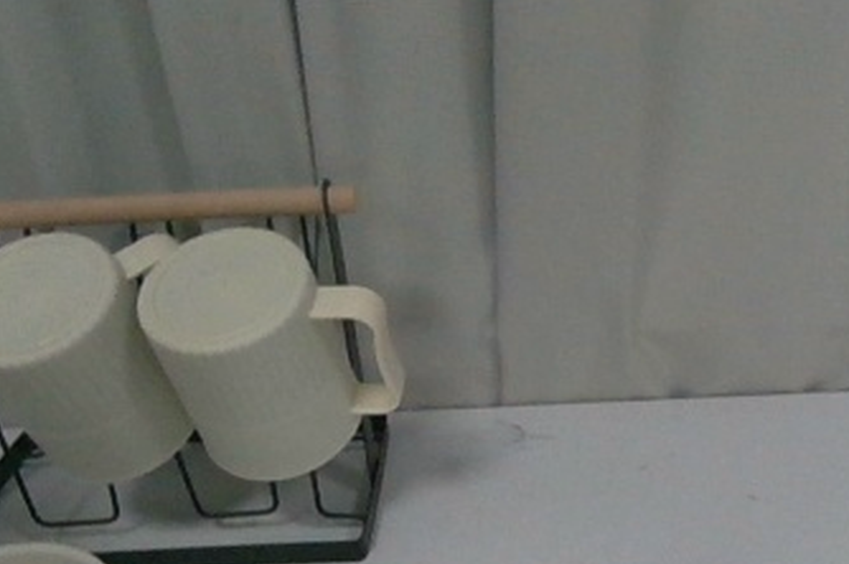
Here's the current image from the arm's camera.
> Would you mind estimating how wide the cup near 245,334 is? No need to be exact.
95 mm
